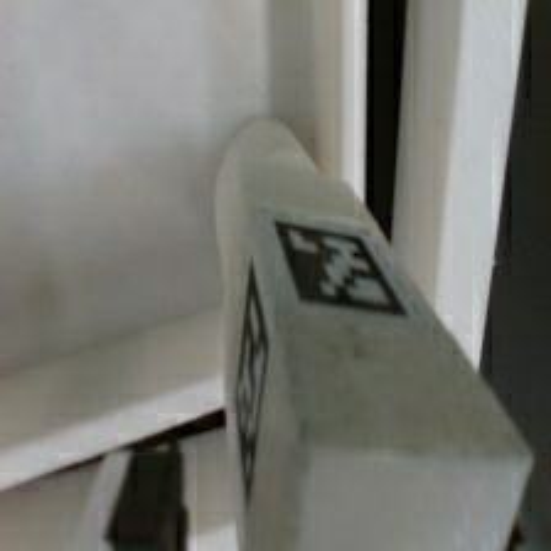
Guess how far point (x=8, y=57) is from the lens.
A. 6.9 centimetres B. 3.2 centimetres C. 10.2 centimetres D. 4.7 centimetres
C. 10.2 centimetres
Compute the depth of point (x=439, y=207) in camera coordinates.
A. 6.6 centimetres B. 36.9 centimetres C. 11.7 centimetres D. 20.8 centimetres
C. 11.7 centimetres
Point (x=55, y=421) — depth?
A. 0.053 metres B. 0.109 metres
B. 0.109 metres
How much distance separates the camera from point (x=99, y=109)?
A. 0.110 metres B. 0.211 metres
A. 0.110 metres
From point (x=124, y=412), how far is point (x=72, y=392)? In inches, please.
0.7 inches
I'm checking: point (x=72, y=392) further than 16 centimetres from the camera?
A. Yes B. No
B. No
